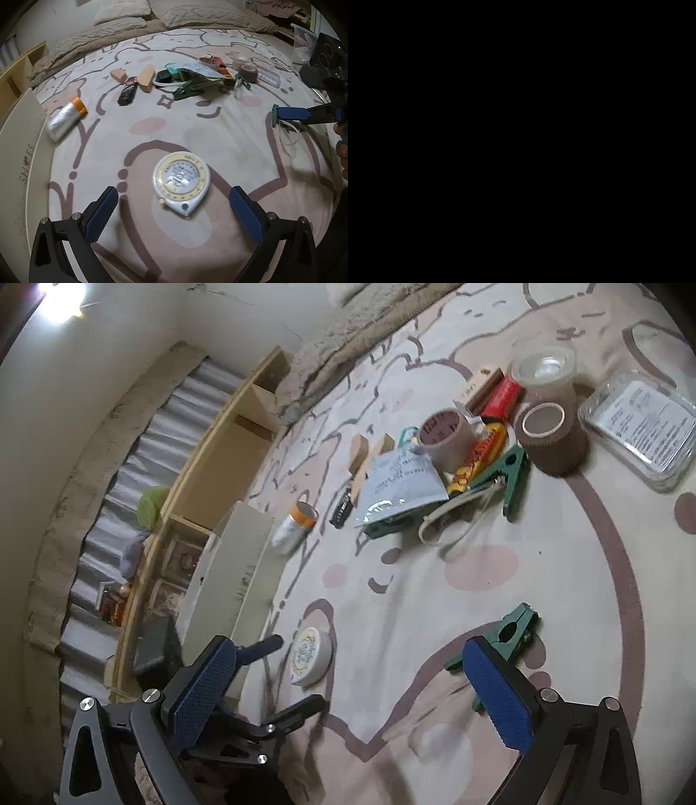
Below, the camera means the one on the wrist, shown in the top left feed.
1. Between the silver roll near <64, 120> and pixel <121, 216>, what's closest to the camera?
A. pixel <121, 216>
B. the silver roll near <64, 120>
A. pixel <121, 216>
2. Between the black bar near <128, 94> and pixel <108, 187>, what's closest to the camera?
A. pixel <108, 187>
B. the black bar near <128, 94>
A. pixel <108, 187>
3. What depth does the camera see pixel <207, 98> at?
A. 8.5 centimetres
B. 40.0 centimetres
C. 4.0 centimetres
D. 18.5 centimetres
D. 18.5 centimetres
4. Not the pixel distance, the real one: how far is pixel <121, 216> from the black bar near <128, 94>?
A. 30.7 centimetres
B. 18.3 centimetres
B. 18.3 centimetres
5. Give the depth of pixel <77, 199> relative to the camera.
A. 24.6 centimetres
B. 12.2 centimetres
B. 12.2 centimetres
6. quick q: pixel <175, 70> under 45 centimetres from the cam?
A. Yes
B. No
A. Yes
